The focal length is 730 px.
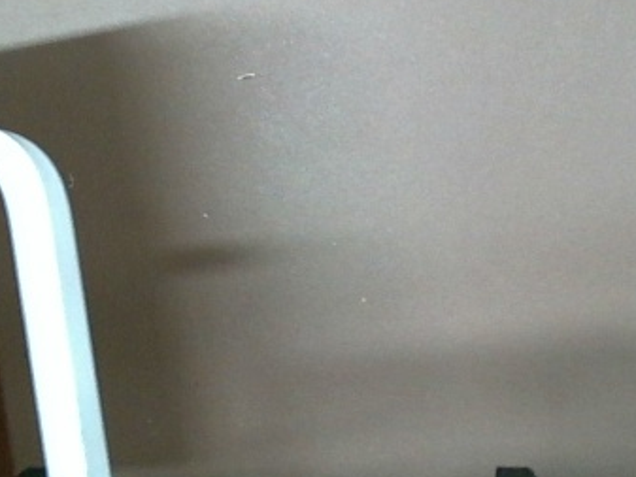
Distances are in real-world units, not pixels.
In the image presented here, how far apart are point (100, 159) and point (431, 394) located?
0.516 feet

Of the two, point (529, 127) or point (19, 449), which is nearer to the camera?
point (529, 127)

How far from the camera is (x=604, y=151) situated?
26.8 centimetres

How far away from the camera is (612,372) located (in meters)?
0.272

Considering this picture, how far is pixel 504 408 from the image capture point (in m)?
0.277

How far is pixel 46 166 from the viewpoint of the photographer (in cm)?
14.7

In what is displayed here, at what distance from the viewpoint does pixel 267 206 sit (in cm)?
28.2

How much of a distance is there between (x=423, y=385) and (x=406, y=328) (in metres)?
0.022

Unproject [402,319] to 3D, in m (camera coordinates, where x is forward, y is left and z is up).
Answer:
(0.279, -0.032, -0.031)

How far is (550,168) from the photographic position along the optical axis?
27.1cm

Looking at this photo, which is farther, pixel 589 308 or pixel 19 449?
pixel 19 449

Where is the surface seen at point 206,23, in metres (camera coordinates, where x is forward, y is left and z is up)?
(0.281, 0.043, 0.084)

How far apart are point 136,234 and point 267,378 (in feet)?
0.248

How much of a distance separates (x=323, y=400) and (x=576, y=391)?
0.095m

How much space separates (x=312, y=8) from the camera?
10.90 inches

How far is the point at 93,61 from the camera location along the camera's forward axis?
0.939 ft

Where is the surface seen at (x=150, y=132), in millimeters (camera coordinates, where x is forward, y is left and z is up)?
(285, 66, 41)

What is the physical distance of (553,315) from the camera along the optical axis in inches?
10.75

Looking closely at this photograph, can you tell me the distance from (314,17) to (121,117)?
0.085 metres

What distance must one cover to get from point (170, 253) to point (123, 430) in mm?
73
